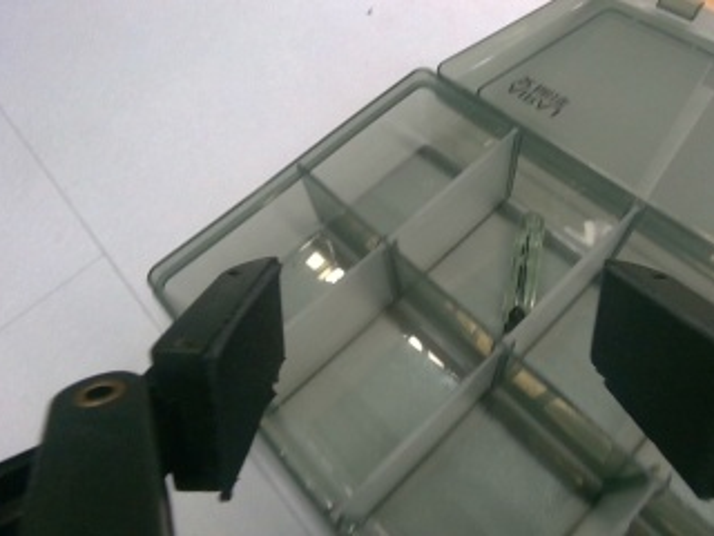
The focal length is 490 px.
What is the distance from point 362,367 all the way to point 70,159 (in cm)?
19.0

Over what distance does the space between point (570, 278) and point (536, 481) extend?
0.066 meters

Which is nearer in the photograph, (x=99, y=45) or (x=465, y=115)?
(x=465, y=115)

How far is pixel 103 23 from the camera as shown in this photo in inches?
12.10

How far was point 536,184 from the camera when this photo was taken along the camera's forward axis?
20.1cm

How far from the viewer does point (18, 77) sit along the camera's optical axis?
295 mm

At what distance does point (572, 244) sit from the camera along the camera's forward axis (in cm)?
18.6

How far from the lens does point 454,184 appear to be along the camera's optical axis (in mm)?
161

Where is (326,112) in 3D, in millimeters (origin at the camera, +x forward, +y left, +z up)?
(243, 15, 77)

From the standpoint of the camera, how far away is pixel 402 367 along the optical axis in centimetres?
17.5

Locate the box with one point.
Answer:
(369, 224)

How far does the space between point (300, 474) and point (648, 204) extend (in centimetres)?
14.3

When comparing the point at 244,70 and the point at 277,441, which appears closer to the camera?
the point at 277,441

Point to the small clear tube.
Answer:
(525, 269)

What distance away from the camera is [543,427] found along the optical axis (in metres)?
0.156

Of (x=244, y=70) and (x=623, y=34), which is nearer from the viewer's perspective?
(x=623, y=34)

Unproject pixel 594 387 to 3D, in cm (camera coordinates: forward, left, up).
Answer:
(16.0, -8.1, -4.1)

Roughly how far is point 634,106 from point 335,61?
0.150 metres

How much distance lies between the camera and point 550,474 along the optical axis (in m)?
0.150
